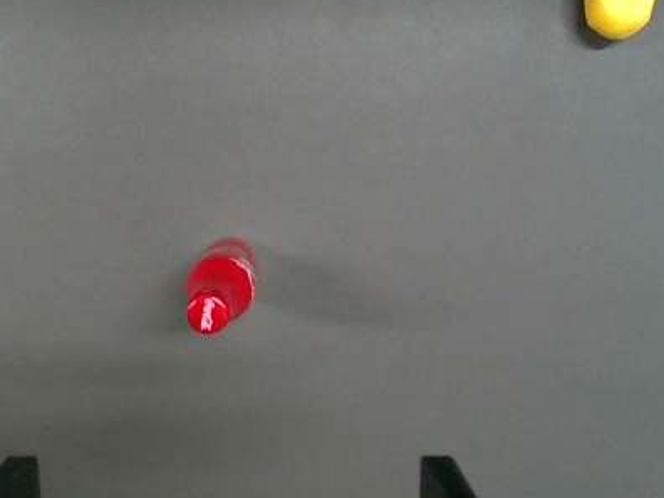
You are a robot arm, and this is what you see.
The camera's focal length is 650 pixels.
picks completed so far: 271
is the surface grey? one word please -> yes
what depth is the surface at (197, 376) at
(Unit: millimetres) -> 606 mm
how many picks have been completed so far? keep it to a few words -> 271 picks
Need to know how much deeper the surface at (394, 215) is than the red bottle at (217, 292). (Unit: millimetres) -> 179 mm
Distance of the surface at (641, 190) relative to the surface at (88, 96)? (Unit: millimetres) -> 509 mm
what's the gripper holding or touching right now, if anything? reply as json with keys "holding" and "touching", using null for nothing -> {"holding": null, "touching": null}
Let me check the distance from the red bottle at (217, 292) to the surface at (352, 363). (Unit: millimetres) -> 232 mm
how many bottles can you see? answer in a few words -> just one
